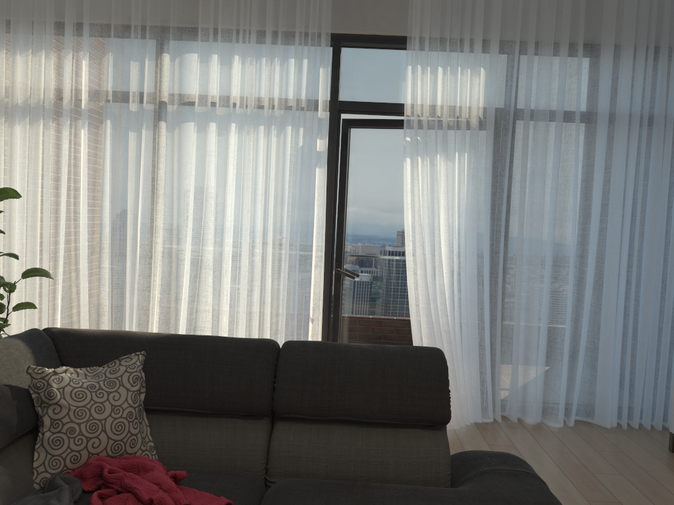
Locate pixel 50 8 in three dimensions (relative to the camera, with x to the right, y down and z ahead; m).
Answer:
(-1.80, -1.53, 3.66)

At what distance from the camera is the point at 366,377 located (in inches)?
84.5

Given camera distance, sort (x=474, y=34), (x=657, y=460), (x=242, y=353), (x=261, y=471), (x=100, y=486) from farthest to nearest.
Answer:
(x=474, y=34)
(x=657, y=460)
(x=242, y=353)
(x=261, y=471)
(x=100, y=486)

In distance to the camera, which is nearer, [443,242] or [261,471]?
[261,471]

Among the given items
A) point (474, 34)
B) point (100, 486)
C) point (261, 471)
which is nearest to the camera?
point (100, 486)

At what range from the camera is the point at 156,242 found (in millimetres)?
3871

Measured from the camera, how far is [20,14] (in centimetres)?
369

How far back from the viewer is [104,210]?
388cm

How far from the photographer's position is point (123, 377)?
6.63 feet

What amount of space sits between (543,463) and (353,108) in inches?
96.5

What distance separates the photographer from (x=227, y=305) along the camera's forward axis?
3.78 metres

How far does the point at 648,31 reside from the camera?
3.69 m

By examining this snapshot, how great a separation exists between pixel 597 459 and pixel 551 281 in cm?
109

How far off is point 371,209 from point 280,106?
984 mm

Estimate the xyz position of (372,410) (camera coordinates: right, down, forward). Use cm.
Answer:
(13, 56, 208)

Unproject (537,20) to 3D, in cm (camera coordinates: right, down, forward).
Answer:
(128, -148, 371)

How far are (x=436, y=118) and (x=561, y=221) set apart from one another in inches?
40.7

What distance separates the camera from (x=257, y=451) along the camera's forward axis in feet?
6.70

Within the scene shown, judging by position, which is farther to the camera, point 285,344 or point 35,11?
point 35,11

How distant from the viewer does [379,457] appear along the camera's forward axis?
2033 millimetres

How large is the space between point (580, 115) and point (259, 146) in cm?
210

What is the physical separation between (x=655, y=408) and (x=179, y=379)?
124 inches
